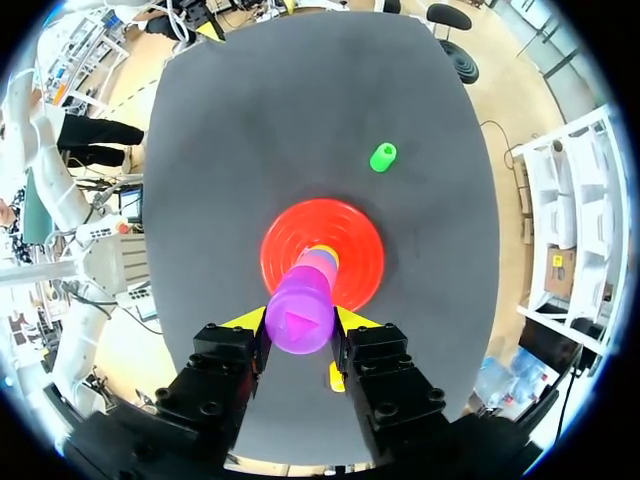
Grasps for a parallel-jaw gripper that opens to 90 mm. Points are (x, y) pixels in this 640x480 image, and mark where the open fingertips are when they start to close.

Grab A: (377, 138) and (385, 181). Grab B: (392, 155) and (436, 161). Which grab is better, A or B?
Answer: A

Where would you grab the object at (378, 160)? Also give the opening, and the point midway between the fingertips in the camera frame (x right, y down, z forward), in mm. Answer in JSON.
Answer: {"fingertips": [[367, 149], [395, 169]], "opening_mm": 46, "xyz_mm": [100, -101, 263]}

